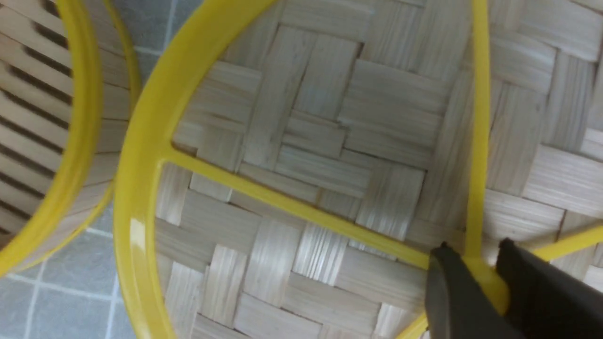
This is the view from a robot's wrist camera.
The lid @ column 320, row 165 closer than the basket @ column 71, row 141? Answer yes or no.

Yes

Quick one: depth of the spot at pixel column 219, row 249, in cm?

15.2 cm

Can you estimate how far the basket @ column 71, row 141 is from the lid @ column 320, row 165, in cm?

13.4 cm

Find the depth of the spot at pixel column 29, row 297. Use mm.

286 mm

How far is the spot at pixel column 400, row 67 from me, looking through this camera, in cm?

13.8 cm

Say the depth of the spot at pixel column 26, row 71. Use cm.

25.4 cm

